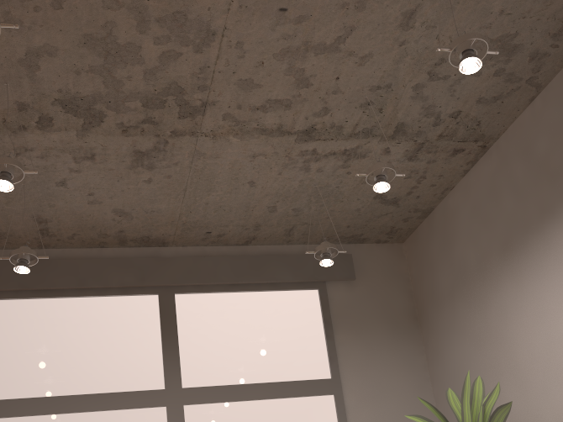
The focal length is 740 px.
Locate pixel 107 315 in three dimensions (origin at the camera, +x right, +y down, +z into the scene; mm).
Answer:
(-1029, 616, 4325)

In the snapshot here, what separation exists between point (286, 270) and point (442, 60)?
1.87m

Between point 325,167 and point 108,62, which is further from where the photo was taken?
point 325,167

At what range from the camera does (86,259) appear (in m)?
4.41

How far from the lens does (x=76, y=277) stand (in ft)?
14.3

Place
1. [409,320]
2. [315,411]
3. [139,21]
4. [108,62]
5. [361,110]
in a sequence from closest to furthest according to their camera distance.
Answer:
1. [139,21]
2. [108,62]
3. [361,110]
4. [315,411]
5. [409,320]

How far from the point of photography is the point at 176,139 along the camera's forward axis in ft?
11.7

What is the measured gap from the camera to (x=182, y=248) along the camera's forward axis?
464 centimetres

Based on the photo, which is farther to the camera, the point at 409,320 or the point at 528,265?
the point at 409,320

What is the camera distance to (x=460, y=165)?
13.6 feet

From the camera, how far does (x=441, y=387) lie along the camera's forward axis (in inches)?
176

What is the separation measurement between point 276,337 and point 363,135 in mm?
1448

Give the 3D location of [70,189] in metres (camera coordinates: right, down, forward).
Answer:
(-1.09, -0.11, 3.84)

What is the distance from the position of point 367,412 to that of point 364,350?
396 millimetres

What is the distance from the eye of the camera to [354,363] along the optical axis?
179 inches

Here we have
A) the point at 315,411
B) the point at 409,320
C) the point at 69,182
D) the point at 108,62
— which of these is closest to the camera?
the point at 108,62

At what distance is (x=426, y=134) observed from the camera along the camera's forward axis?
12.5 ft

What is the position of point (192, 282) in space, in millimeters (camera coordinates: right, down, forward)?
(-542, 434, 4506)

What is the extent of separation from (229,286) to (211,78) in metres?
1.74

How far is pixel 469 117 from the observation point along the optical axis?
371 cm

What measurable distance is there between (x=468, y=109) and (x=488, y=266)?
0.88 metres

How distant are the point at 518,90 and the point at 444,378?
181cm

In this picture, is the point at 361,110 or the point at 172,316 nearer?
the point at 361,110
